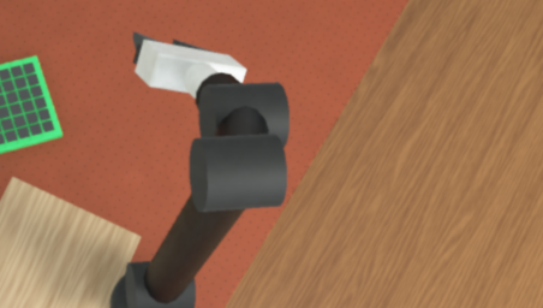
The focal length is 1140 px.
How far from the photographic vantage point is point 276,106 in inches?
47.45

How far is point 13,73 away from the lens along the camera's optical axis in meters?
1.672

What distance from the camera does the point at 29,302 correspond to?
5.236 feet

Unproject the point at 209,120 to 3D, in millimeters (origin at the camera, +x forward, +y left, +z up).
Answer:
(1209, 66, 35)

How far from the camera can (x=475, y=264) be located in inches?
97.71

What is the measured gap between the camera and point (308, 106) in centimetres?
181.1

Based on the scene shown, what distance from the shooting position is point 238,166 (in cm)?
110.0

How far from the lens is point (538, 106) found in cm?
264.3

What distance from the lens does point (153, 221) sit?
5.525ft

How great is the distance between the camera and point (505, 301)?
8.123 ft

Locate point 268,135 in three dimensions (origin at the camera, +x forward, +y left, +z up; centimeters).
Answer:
(113.7, 0.3, 1.9)
